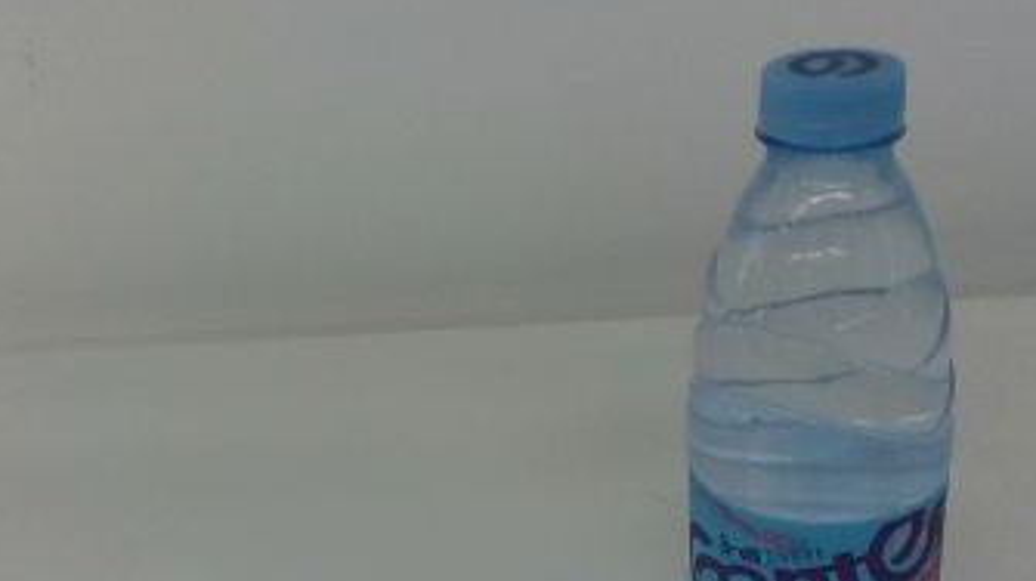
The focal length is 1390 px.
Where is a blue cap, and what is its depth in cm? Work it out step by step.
Position in the image: (836, 91)
Opposite edges: (762, 98), (904, 98)
Size in pixels = 904 − 762 = 142 px
Physical size ≈ 3.0 cm
Distance from the camera = focal length × physical size ÷ size in pixels = 1390 × 3.0 ÷ 142 = 29.4 cm
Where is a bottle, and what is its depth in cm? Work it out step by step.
Position in the image: (824, 387)
Opposite edges: (697, 373), (954, 373)
Size in pixels = 954 − 697 = 257 px
Physical size ≈ 6.0 cm
Distance from the camera = focal length × physical size ÷ size in pixels = 1390 × 6.0 ÷ 257 = 32.5 cm
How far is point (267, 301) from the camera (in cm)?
66.6
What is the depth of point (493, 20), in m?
0.600
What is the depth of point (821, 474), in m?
0.331
